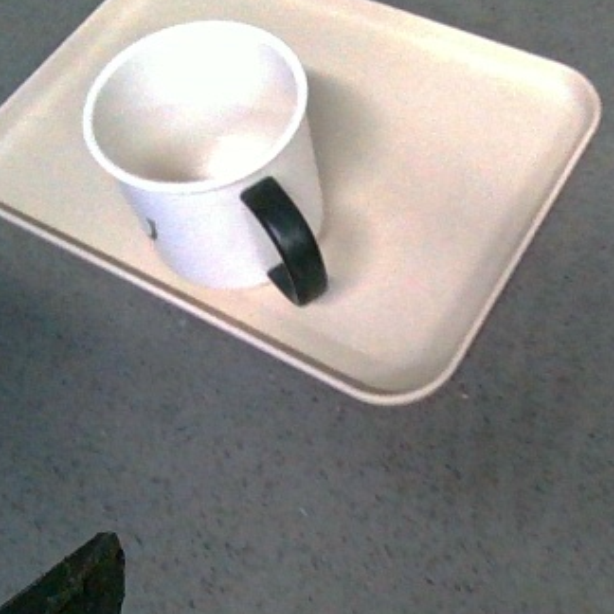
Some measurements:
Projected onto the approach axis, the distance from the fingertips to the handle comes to 220 mm.
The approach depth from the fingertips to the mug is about 305 mm.
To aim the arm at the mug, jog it 96 mm left and 3 mm up.
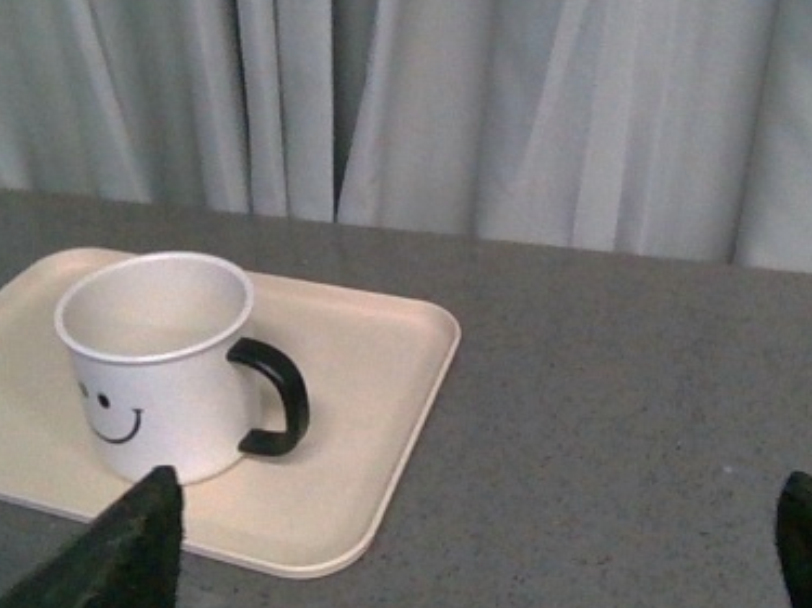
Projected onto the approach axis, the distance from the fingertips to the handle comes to 256 mm.
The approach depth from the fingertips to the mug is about 314 mm.
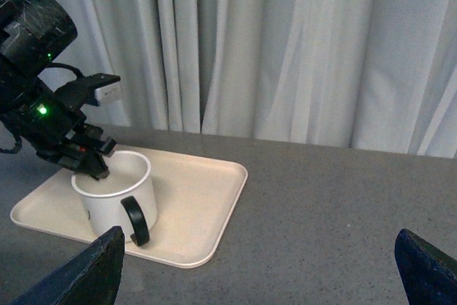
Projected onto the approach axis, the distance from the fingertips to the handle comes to 208 mm.
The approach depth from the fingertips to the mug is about 234 mm.
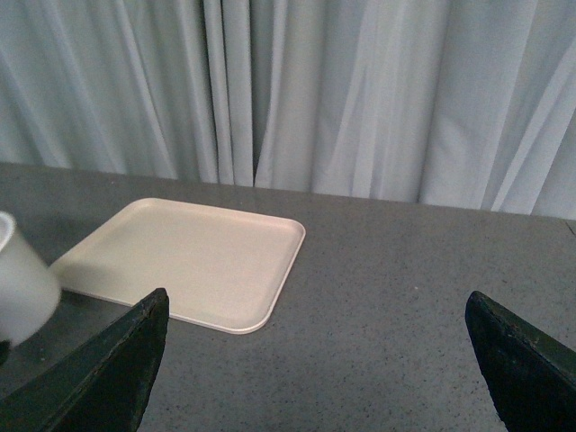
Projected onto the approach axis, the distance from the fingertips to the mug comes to 155 mm.
